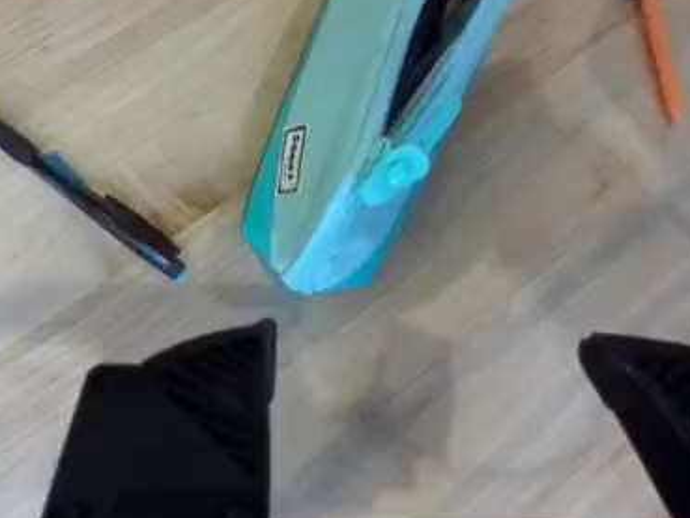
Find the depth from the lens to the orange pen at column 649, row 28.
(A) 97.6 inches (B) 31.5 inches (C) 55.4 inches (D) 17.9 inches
(D)

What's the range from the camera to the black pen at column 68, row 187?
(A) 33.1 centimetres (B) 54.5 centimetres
(A)

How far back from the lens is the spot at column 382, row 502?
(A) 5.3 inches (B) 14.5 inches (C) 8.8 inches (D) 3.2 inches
(B)

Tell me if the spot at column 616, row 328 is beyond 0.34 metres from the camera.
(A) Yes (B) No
(A)

